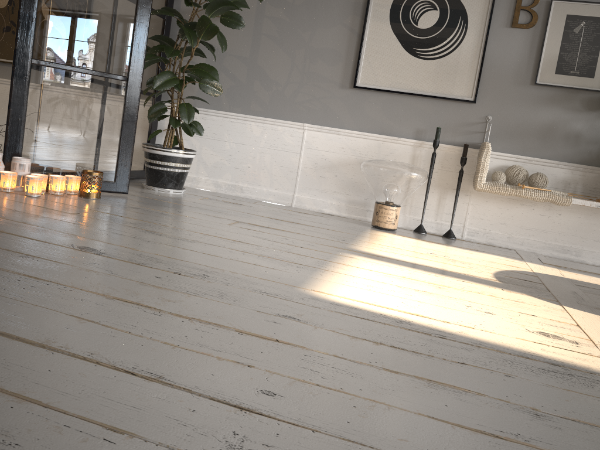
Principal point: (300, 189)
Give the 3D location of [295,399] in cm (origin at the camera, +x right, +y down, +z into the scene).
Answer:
(-1, 38, 95)

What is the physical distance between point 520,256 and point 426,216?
658mm

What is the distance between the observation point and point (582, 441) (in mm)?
962

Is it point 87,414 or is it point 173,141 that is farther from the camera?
point 173,141

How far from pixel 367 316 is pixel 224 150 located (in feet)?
8.39

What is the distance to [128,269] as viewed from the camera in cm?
158

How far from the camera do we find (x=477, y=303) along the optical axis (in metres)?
1.84

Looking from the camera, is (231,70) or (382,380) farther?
(231,70)

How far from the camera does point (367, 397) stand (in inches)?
39.4

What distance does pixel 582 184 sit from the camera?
3230mm

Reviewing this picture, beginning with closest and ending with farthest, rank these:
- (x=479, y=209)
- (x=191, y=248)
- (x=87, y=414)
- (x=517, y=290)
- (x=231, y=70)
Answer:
1. (x=87, y=414)
2. (x=191, y=248)
3. (x=517, y=290)
4. (x=479, y=209)
5. (x=231, y=70)

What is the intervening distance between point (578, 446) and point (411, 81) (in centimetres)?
279

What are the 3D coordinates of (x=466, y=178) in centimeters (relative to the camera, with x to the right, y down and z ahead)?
(109, -7, 341)

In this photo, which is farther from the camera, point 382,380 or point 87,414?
point 382,380

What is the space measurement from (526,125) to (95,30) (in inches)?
104

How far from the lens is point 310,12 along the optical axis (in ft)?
11.9

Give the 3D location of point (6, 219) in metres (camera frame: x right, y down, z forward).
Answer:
(-1.12, 0.11, 1.98)

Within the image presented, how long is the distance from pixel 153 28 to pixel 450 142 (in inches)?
88.1

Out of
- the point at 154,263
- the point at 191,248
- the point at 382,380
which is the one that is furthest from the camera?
the point at 191,248

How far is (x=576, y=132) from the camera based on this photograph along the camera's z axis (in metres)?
3.23

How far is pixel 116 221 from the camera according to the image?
7.42ft

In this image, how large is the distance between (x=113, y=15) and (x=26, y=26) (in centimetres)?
44

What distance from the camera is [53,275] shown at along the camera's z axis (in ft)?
4.64
